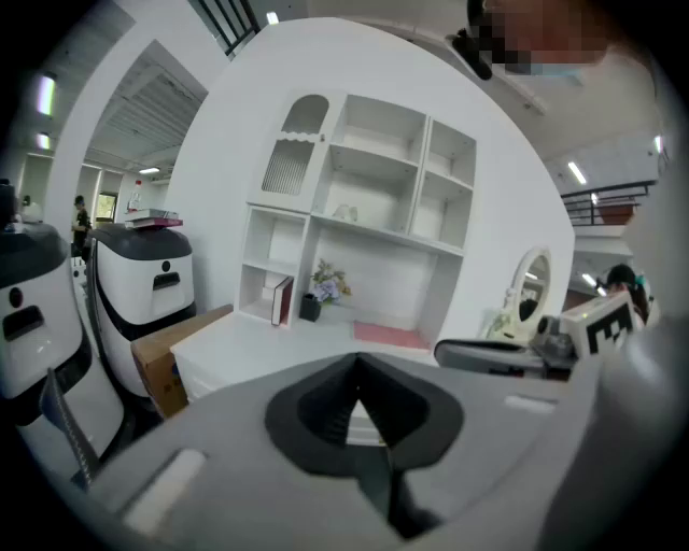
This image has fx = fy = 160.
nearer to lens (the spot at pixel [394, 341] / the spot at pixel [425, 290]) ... spot at pixel [394, 341]
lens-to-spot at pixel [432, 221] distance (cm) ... 82.1
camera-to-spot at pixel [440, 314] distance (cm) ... 71.2
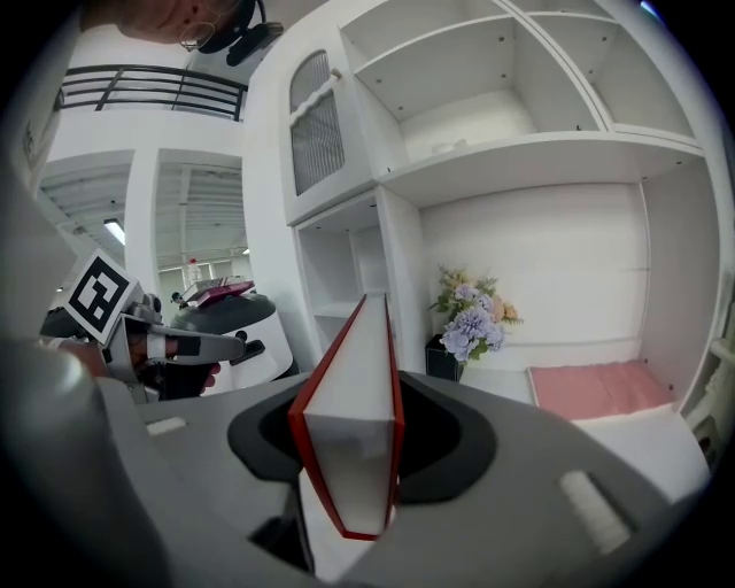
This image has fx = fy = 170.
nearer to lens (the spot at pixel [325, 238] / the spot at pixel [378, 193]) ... spot at pixel [378, 193]
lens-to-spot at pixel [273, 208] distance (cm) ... 90.9
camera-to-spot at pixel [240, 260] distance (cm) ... 400.3
